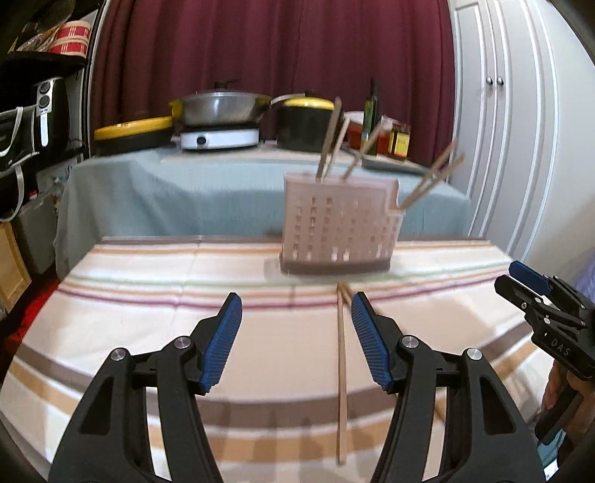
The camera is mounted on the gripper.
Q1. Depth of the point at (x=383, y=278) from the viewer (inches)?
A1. 13.7in

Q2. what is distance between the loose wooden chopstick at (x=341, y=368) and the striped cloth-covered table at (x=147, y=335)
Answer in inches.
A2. 8.7in

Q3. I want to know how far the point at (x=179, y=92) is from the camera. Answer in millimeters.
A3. 756mm

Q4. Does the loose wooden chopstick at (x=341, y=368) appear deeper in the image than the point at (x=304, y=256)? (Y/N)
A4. N

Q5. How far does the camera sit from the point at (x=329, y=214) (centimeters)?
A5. 30.3cm

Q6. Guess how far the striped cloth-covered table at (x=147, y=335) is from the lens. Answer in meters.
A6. 0.212m

